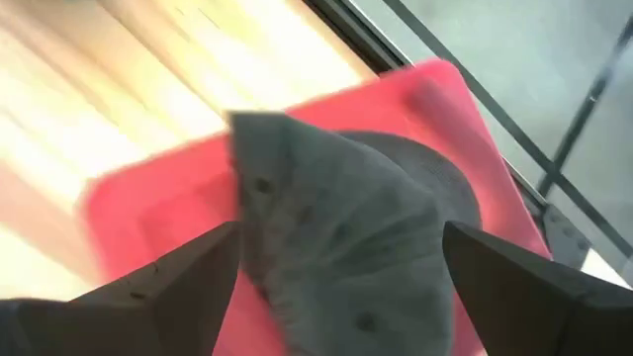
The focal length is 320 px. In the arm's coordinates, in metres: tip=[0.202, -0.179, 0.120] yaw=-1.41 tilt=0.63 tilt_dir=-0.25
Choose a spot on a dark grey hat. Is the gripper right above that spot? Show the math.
Dark grey hat: at (346, 227)
Spot straight below the gripper: (305, 238)
Error right in the image: about 0.019 m
Error up in the image: about 0.005 m
Image right, in the arm's axes = (cos(yaw), sin(yaw)) = (cos(-1.41), sin(-1.41)) = (0.160, -0.987)
Image up, in the arm's axes = (-sin(yaw), cos(yaw)) = (0.987, 0.160)
Move = error right * image right + error up * image up = 0.019 * (0.160, -0.987) + 0.005 * (0.987, 0.160) = (0.008, -0.018) m
New position = tip + move = (0.202, -0.179) + (0.008, -0.018) = (0.210, -0.197) m
Distance to move = sqrt(0.008^2 + (-0.018)^2) = 0.01970 m
Lined up (within 0.02 m)? 0.01970 < 0.02, so yes
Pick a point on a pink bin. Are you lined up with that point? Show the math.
Pink bin: at (139, 199)
Spot straight below the gripper: (305, 238)
Error right in the image: about -0.094 m
Error up in the image: about 0.026 m
Image right, in the arm's axes = (cos(yaw), sin(yaw)) = (cos(-1.41), sin(-1.41)) = (0.160, -0.987)
Image up, in the arm's axes = (-sin(yaw), cos(yaw)) = (0.987, 0.160)
Move = error right * image right + error up * image up = -0.094 * (0.160, -0.987) + 0.026 * (0.987, 0.160) = (0.011, 0.097) m
New position = tip + move = (0.202, -0.179) + (0.011, 0.097) = (0.213, -0.082) m
Distance to move = sqrt(0.011^2 + 0.097^2) = 0.098 m
Lined up (within 0.02 m)? 0.098 >= 0.02, so no
